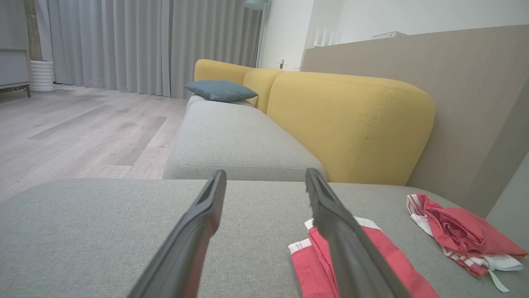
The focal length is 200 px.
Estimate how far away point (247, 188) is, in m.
0.451
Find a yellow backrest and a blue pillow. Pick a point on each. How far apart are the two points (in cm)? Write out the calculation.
Yellow backrest: pixel (351, 120), depth ≈ 70.4 cm
Blue pillow: pixel (220, 90), depth ≈ 164.8 cm
Difference across the image ≈ 78.4 cm
Depth difference = 164.8 - 70.4 = 94.4 cm
Straight-line distance = √(difference across the image² + depth difference²) = √(78.4² + 94.4²) = 122.7 cm
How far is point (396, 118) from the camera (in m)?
0.644
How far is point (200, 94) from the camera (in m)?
1.683
